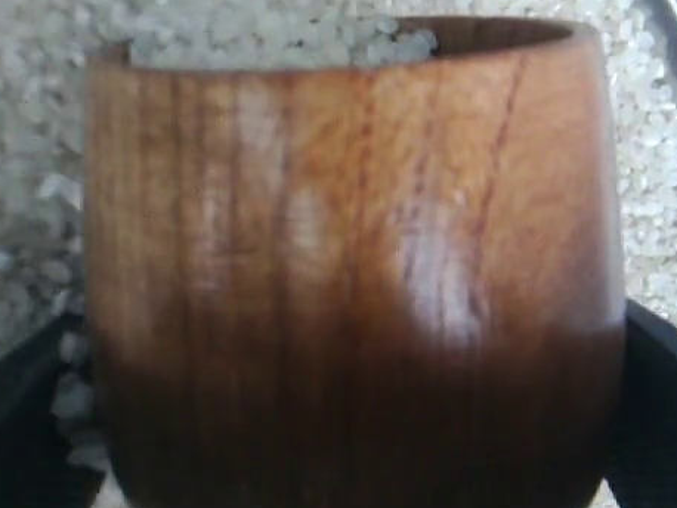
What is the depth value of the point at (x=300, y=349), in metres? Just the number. 0.071
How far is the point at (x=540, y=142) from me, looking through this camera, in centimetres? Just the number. 7.3
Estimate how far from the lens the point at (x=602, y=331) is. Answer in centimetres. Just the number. 8.6
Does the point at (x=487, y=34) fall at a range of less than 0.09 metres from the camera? Nope.
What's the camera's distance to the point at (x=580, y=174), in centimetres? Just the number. 7.7
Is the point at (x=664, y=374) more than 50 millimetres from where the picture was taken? Yep.
